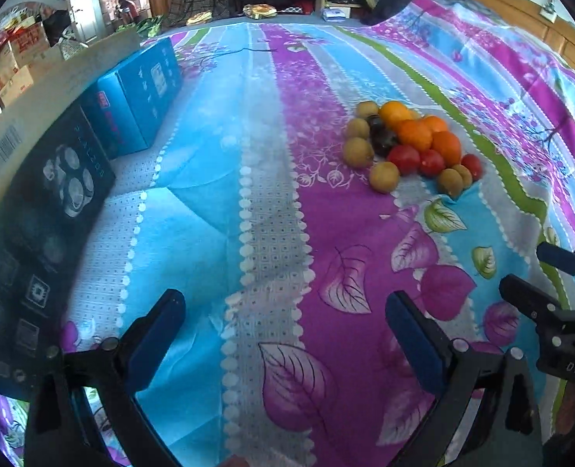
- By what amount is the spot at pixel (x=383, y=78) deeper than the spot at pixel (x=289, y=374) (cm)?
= 20.6
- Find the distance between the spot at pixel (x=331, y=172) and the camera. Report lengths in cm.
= 17.9
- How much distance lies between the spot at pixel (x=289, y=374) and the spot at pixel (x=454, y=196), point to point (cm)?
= 18.5
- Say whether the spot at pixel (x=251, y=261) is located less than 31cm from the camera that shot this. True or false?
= True
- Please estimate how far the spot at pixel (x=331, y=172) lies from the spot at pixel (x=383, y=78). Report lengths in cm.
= 27.2
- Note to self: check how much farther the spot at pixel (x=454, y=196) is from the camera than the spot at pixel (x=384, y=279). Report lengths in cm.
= 3.3
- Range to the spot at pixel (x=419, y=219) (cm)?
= 15.9
